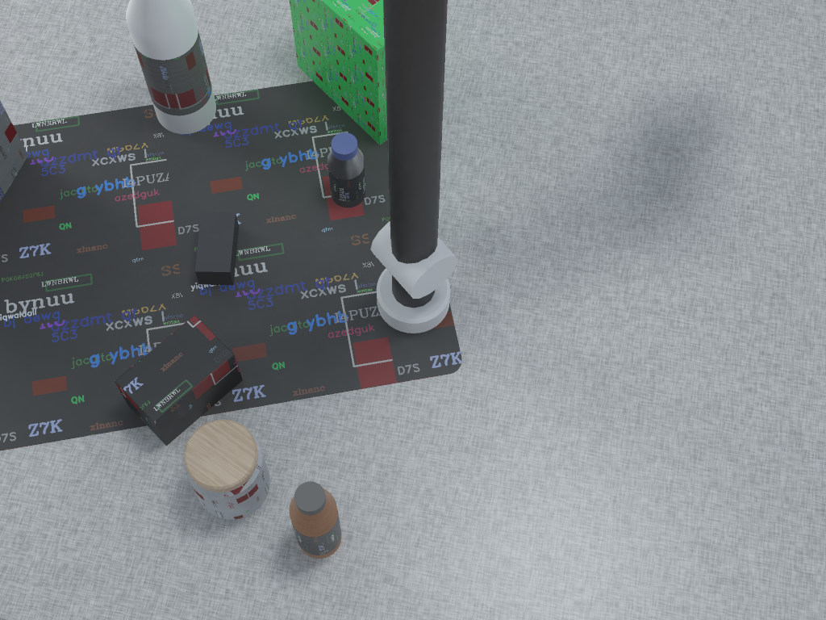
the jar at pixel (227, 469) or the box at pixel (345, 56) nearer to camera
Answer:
The jar, it seems.
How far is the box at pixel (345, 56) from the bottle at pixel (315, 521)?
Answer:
Roughly 1.8 feet.
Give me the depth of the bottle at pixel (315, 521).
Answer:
I'd say 3.9 feet.
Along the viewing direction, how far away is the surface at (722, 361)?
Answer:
Somewhere near 4.5 feet.
